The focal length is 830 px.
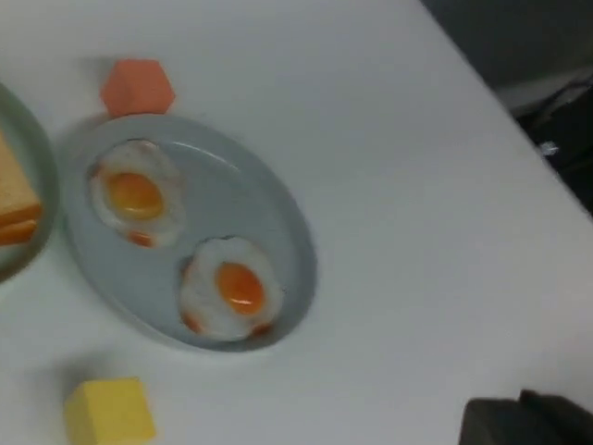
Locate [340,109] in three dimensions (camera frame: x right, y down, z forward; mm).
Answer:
(38, -98, 742)

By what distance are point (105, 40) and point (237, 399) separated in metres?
0.294

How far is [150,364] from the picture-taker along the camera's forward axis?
0.496 m

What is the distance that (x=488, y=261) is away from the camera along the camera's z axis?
0.737 meters

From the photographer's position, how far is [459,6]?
1265 millimetres

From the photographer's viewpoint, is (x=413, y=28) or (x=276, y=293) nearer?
(x=276, y=293)

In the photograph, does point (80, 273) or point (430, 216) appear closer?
point (80, 273)

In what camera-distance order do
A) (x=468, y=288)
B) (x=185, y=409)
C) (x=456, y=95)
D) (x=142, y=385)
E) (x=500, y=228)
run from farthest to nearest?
(x=456, y=95) > (x=500, y=228) > (x=468, y=288) > (x=185, y=409) > (x=142, y=385)

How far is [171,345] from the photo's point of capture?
49.7cm

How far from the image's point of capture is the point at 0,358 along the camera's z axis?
44.5 cm

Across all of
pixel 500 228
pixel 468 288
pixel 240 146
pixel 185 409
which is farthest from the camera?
pixel 500 228

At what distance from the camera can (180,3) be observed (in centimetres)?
70.4

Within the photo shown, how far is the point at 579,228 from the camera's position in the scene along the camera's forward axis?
84.3 centimetres

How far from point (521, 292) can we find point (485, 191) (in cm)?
10.5

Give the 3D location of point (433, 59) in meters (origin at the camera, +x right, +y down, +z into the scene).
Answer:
(0.135, -0.163, 0.869)

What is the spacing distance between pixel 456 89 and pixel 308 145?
9.24 inches

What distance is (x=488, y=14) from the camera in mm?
1338

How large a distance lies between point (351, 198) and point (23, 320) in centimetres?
30.6

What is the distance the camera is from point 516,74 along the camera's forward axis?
1.605m

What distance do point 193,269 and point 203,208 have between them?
57 millimetres

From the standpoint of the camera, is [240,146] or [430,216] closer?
[240,146]

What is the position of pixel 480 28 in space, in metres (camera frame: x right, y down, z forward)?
(0.281, -0.301, 1.359)

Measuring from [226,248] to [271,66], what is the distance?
0.215m
